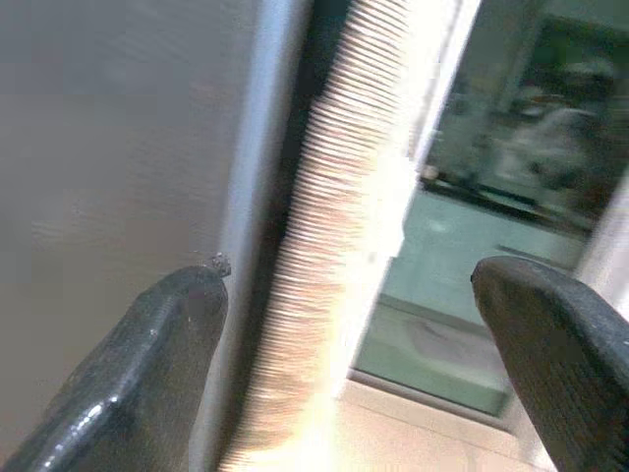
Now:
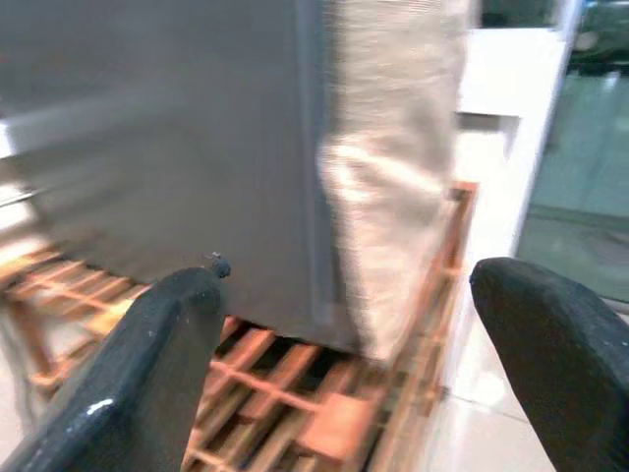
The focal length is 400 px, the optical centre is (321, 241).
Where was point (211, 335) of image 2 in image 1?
on the gripper
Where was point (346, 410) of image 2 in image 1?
out of view
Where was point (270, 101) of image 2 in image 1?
hidden
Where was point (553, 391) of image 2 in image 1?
on the gripper
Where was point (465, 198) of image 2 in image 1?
hidden
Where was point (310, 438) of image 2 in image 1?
out of view
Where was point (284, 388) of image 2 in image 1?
out of view
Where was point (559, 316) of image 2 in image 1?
on the gripper
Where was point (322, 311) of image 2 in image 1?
out of view
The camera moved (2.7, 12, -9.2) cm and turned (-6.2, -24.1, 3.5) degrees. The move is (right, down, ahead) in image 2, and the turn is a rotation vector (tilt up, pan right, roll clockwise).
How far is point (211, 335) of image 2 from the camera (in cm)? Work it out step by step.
Match in image 1: it moves with the camera, so can't triangulate
Depth by eye ≈ 9.1 cm
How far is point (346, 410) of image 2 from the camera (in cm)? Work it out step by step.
Match in image 1: out of view, so can't triangulate
Depth by eye ≈ 30.9 cm
